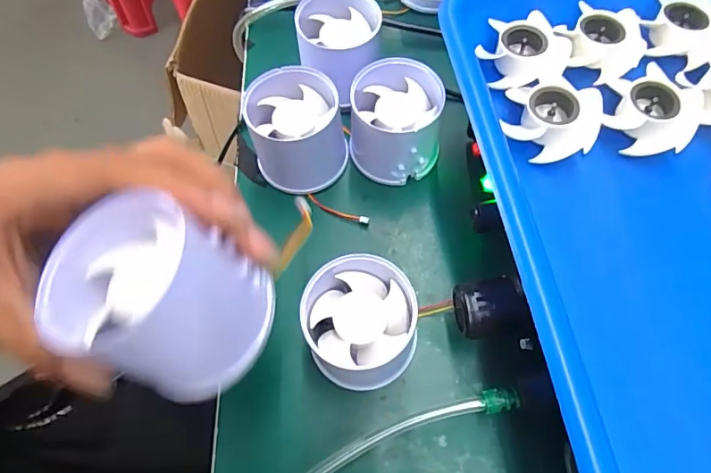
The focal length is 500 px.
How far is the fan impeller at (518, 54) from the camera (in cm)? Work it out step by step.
Edge pixels: (475, 50), (572, 49)
Real size ~ 4.9 cm
Apparent size = sqrt((572 - 475)**2 + (50 - 49)**2) = 97 px
Depth = focal length * real size / apparent size = 500 * 4.9 / 97 = 25.3 cm
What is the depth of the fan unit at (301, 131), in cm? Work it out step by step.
Edge pixels: (294, 66), (294, 195)
Real size ~ 7.6 cm
Apparent size = 195 - 66 = 129 px
Depth = focal length * real size / apparent size = 500 * 7.6 / 129 = 29.5 cm
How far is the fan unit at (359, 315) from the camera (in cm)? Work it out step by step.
Edge pixels: (359, 254), (359, 392)
Real size ~ 6.7 cm
Apparent size = 392 - 254 = 138 px
Depth = focal length * real size / apparent size = 500 * 6.7 / 138 = 24.3 cm
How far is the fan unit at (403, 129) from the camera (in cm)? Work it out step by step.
Edge pixels: (397, 58), (397, 186)
Real size ~ 7.6 cm
Apparent size = 186 - 58 = 128 px
Depth = focal length * real size / apparent size = 500 * 7.6 / 128 = 29.7 cm
